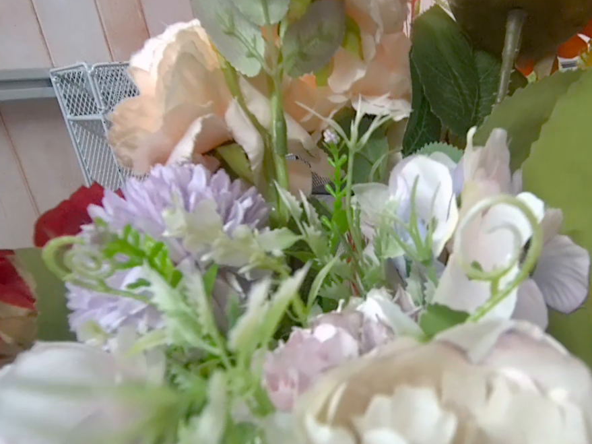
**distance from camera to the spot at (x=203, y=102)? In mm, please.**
Around 166mm.

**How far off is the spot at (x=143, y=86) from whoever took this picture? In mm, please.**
Around 171mm.

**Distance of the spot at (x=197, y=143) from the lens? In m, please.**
Around 0.162m.

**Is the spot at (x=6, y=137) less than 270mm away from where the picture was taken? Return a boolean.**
False

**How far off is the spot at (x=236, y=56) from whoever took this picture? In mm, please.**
Around 157mm.

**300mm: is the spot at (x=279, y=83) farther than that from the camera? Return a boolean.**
False

